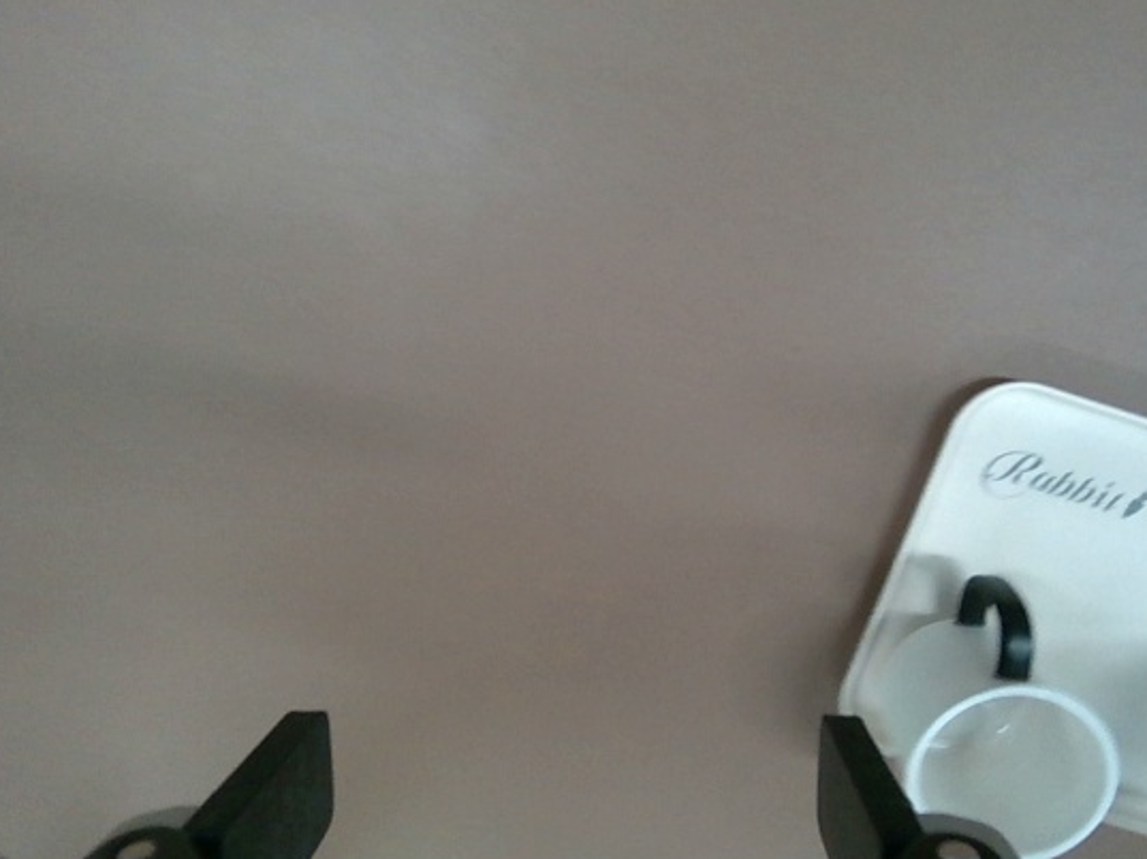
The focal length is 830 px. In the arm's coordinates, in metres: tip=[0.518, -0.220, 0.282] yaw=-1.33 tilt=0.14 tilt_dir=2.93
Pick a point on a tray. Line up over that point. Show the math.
Tray: pixel (1143, 535)
Going straight down, the gripper lands at: (639, 450)
Error right in the picture ≈ 0.268 m
Error up in the picture ≈ -0.046 m
Picture right, in the arm's axes = (cos(yaw), sin(yaw)) = (cos(-1.33), sin(-1.33)) = (0.238, -0.971)
Picture up, in the arm's axes = (-sin(yaw), cos(yaw)) = (0.971, 0.238)
Move = error right · picture right + error up · picture up = 0.268 · (0.238, -0.971) + (-0.046) · (0.971, 0.238) = (0.019, -0.271) m
Target = tip + move = (0.518, -0.220) + (0.019, -0.271) = (0.537, -0.491) m
Length of the move = √(0.019² + (-0.271)²) = 0.272 m
Lined up already (within 0.02 m)? 0.272 ≥ 0.02, so no
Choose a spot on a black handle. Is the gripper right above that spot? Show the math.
Black handle: pixel (983, 592)
Going straight down, the gripper lands at: (639, 450)
Error right in the picture ≈ 0.171 m
Error up in the picture ≈ -0.064 m
Picture right, in the arm's axes = (cos(yaw), sin(yaw)) = (cos(-1.33), sin(-1.33)) = (0.238, -0.971)
Picture up, in the arm's axes = (-sin(yaw), cos(yaw)) = (0.971, 0.238)
Move = error right · picture right + error up · picture up = 0.171 · (0.238, -0.971) + (-0.064) · (0.971, 0.238) = (-0.021, -0.181) m
Target = tip + move = (0.518, -0.220) + (-0.021, -0.181) = (0.497, -0.401) m
Length of the move = √((-0.021)² + (-0.181)²) = 0.182 m
Lined up (within 0.02 m)? 0.182 ≥ 0.02, so no
